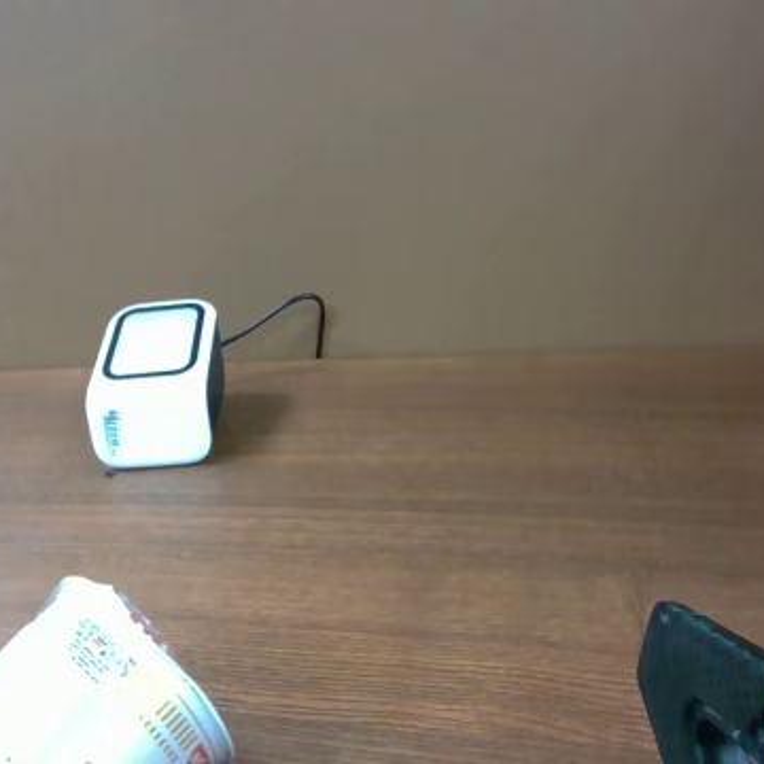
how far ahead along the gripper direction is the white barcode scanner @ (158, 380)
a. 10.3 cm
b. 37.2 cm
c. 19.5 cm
b
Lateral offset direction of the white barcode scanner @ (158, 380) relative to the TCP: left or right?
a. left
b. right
a
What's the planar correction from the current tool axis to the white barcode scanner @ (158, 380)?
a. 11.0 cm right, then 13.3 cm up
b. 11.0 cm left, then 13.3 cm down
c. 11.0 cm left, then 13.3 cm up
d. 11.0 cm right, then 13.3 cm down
b
